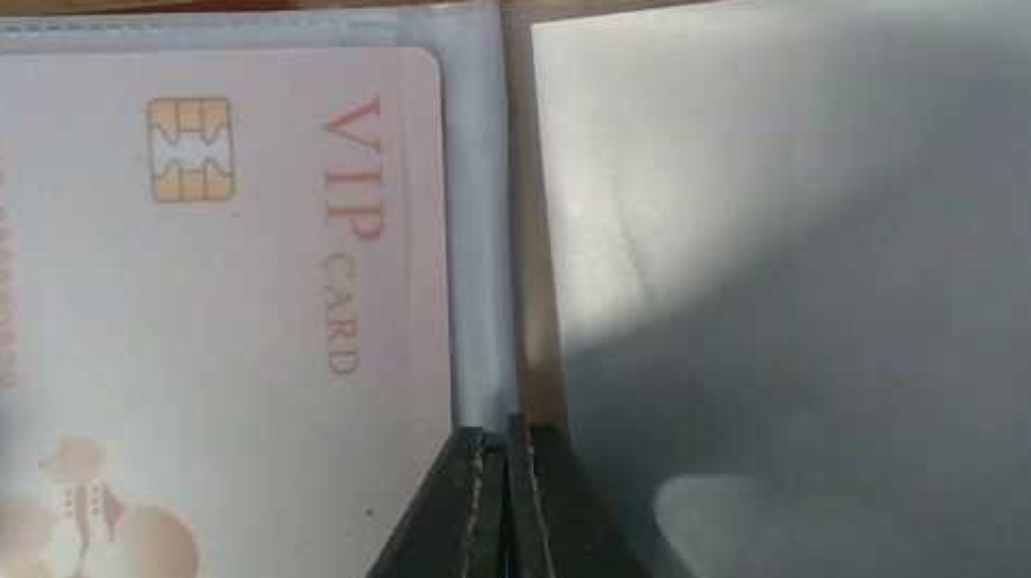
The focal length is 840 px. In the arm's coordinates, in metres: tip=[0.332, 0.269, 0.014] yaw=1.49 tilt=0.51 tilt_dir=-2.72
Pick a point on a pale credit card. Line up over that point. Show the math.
Pale credit card: pixel (188, 312)
Where the gripper would land: (512, 466)
Offset right in the image: about -0.034 m
Offset up in the image: about 0.019 m
Image right, in the arm's axes = (cos(yaw), sin(yaw)) = (cos(1.49), sin(1.49)) = (0.081, 0.997)
Image up, in the arm's axes = (-sin(yaw), cos(yaw)) = (-0.997, 0.081)
Move = offset right * image right + offset up * image up = -0.034 * (0.081, 0.997) + 0.019 * (-0.997, 0.081) = (-0.022, -0.032) m
New position = tip + move = (0.332, 0.269) + (-0.022, -0.032) = (0.310, 0.237) m
Distance to move = sqrt((-0.022)^2 + (-0.032)^2) = 0.039 m
Lined up before the move (within 0.02 m)? 0.039 >= 0.02, so no
